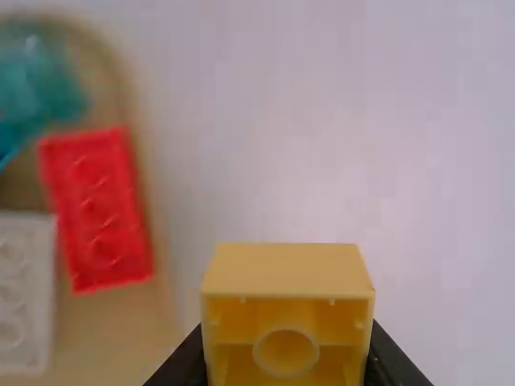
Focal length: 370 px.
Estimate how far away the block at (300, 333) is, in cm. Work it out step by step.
Actual size: about 3.2 cm
Opposite edges: (202, 333), (369, 333)
Size in pixels = 369 - 202 = 167 px
Distance = focal length * actual size / size in pixels = 370 * 3.2 / 167 = 7.1 cm
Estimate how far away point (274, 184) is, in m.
0.172
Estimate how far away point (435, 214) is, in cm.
18.6
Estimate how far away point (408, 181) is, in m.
0.182
